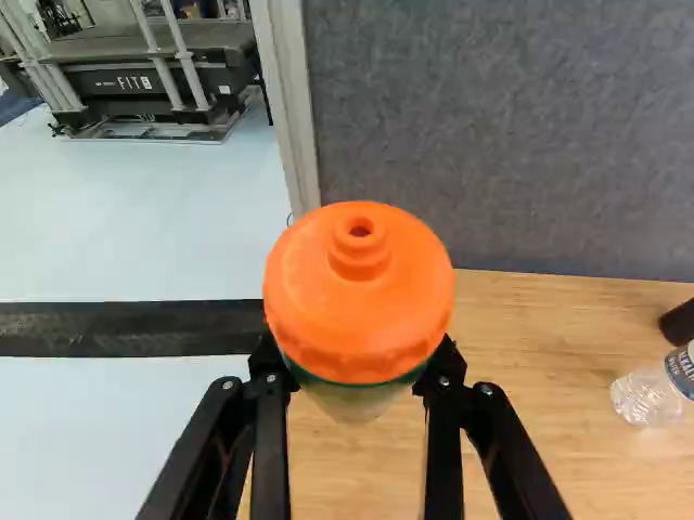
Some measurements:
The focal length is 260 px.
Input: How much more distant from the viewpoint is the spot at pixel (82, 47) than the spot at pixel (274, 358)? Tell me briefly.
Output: 1772 mm.
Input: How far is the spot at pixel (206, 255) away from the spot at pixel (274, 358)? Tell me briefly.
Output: roughly 1546 mm
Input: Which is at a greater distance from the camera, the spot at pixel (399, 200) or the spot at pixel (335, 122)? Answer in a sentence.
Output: The spot at pixel (399, 200), it's more distant.
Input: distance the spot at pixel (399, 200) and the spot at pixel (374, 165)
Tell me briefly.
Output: Roughly 69 mm in a straight line.
